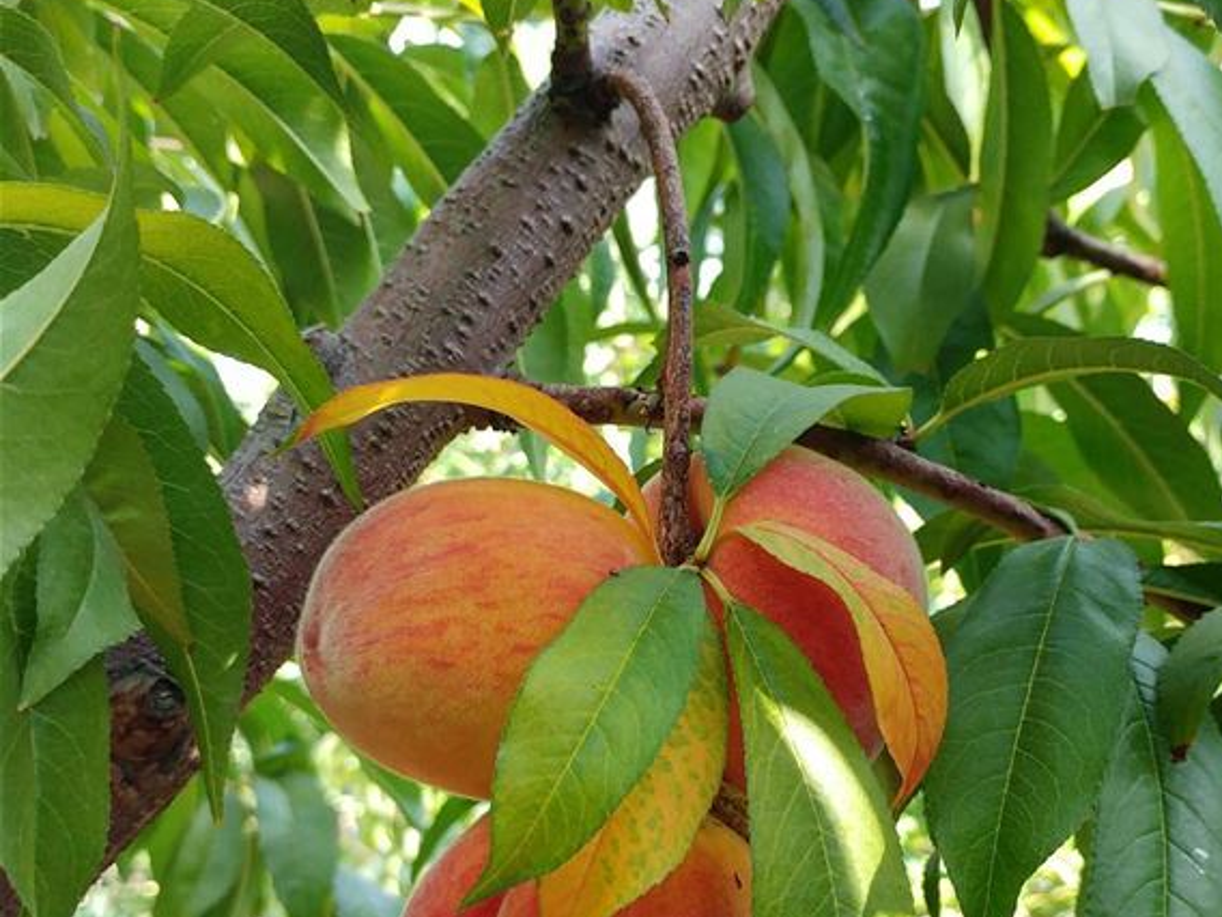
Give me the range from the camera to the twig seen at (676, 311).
The twig seen at (676, 311) appears at a camera distance of 19.9 inches.

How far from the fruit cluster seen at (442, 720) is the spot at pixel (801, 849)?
The distance from the spot at pixel (801, 849) to the fruit cluster seen at (442, 720) is 3.1 inches.

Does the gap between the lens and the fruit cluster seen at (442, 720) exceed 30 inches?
no

